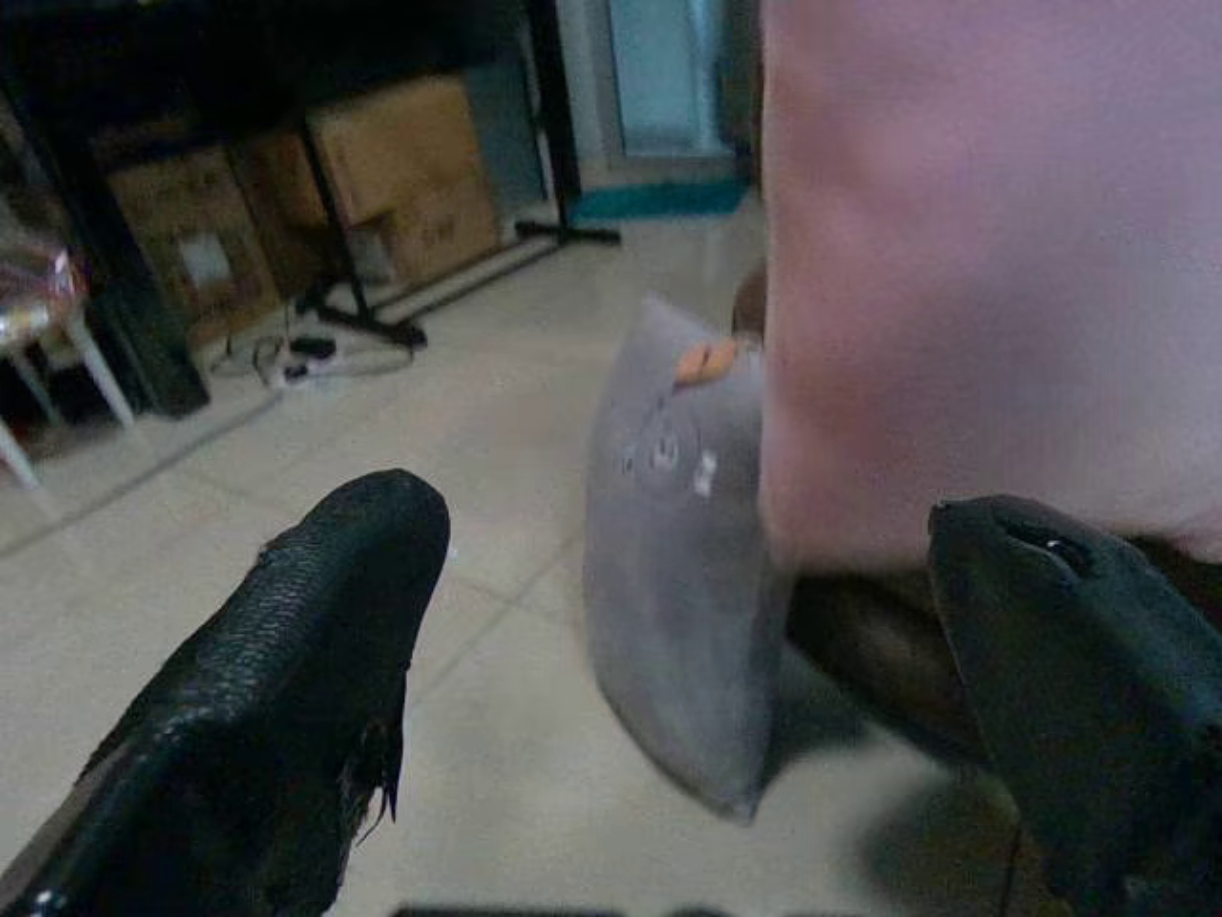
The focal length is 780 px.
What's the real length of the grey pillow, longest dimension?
about 0.40 metres

